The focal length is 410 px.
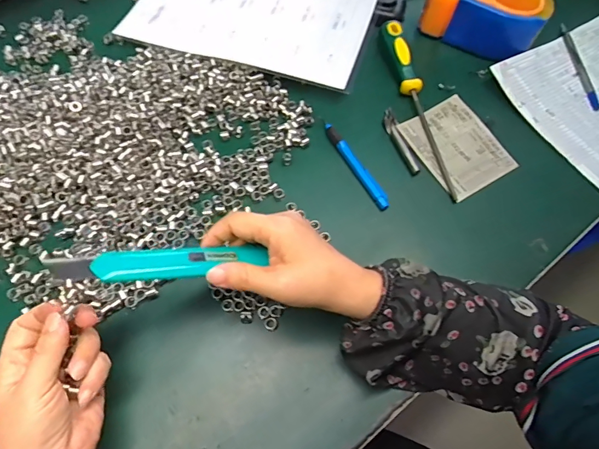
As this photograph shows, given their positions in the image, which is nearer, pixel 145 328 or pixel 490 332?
pixel 490 332

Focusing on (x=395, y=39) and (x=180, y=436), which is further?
(x=395, y=39)

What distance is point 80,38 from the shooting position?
51.7 centimetres

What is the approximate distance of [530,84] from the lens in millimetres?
498

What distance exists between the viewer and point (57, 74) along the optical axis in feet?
1.590

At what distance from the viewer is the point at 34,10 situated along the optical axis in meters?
0.541

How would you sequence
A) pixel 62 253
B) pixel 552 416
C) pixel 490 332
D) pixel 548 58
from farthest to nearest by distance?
1. pixel 548 58
2. pixel 62 253
3. pixel 490 332
4. pixel 552 416

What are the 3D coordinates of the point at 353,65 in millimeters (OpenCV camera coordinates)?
(63, -184, 478)

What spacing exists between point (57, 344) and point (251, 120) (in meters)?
0.294

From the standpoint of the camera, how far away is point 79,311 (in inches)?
11.65

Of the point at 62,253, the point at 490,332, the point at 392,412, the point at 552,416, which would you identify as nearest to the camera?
the point at 552,416

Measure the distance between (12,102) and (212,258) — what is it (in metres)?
0.349

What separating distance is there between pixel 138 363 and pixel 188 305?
0.061 meters

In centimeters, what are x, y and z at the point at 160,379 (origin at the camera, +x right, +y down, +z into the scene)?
(-11.7, 13.0, 34.4)

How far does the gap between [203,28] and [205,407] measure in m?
0.437

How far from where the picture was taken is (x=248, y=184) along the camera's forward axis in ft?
1.399

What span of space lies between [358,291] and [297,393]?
0.378 ft

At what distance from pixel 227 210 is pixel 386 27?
317 mm

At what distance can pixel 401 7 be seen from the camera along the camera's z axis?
21.93 inches

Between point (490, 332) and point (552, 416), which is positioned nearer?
point (552, 416)

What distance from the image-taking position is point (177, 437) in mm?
328

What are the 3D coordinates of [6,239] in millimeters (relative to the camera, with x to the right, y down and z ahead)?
(-278, 14, 390)

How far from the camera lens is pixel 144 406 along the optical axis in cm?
33.6
